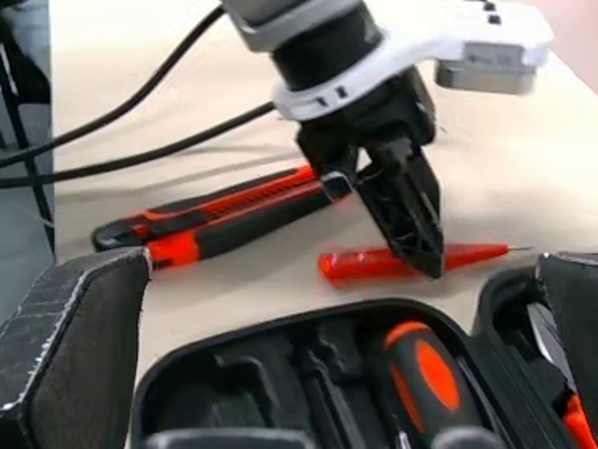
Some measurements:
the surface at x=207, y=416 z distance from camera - 25 cm
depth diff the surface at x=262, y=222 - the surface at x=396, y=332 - 7 cm
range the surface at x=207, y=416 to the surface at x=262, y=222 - 11 cm
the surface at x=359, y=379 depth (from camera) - 26 cm
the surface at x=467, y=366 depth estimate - 26 cm
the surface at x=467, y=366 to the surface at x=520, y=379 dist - 2 cm
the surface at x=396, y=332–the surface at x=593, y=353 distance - 18 cm
